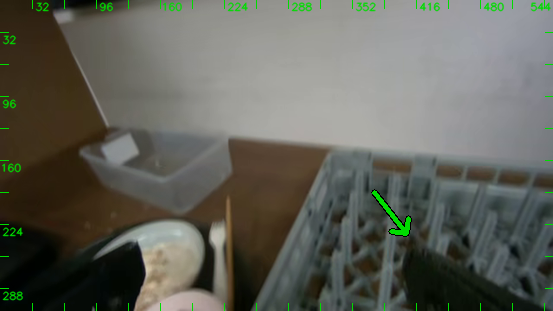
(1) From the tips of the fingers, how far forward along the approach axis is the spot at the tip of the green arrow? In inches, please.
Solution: 10.0 in
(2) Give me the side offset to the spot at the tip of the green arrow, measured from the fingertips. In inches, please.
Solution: right by 7.6 in
